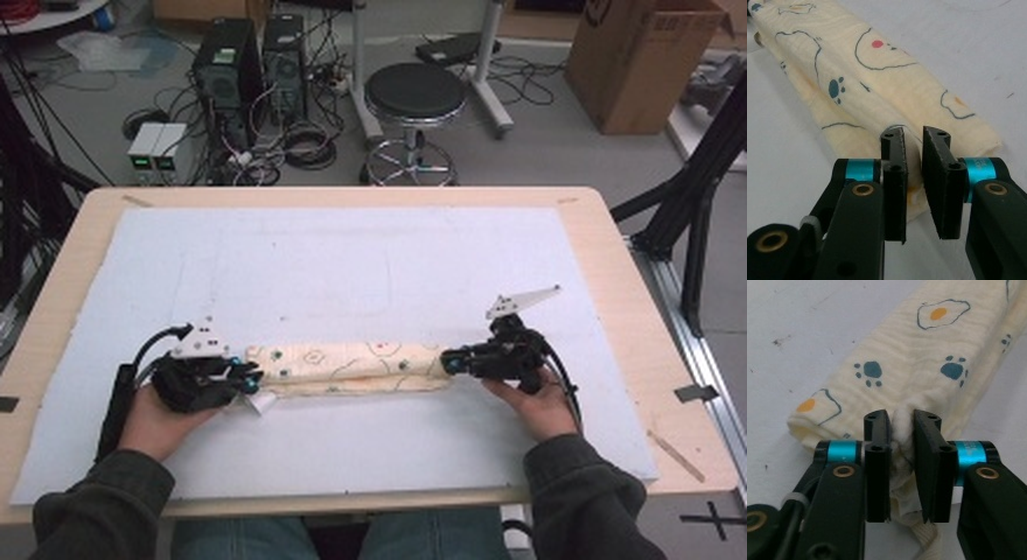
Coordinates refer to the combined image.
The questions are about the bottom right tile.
lens-to-spot at (x=789, y=467) distance: 12.8cm
the cloth at pixel (x=920, y=355) z distance from camera: 13.0cm
the spot at (x=802, y=305)/the spot at (x=1025, y=488) farther from lens: The spot at (x=802, y=305)
measured depth of the spot at (x=971, y=516): 6.7cm
distance between the cloth at pixel (x=920, y=355) and the spot at (x=794, y=292): 13.3cm
the spot at (x=796, y=414) depth value: 10.8cm
